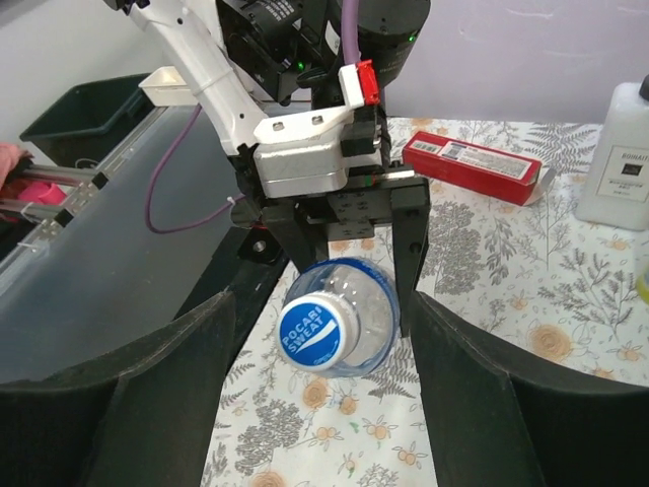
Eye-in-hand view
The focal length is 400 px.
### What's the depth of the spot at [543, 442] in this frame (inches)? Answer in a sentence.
That's 2.3 inches.

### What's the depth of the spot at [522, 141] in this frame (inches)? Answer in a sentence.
That's 24.0 inches.

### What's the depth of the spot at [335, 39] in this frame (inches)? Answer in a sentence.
That's 9.2 inches.

